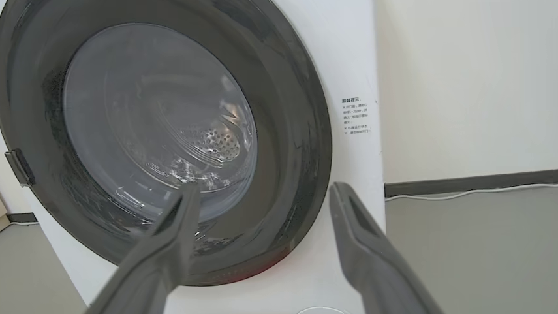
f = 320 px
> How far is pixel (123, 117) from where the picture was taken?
45.9 centimeters
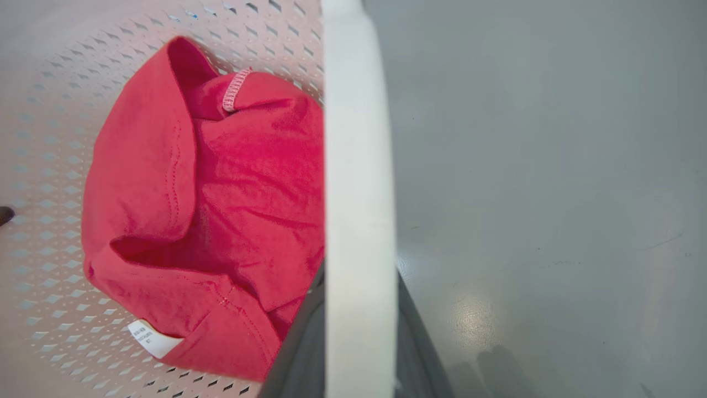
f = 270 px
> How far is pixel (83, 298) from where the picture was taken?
20.1 centimeters
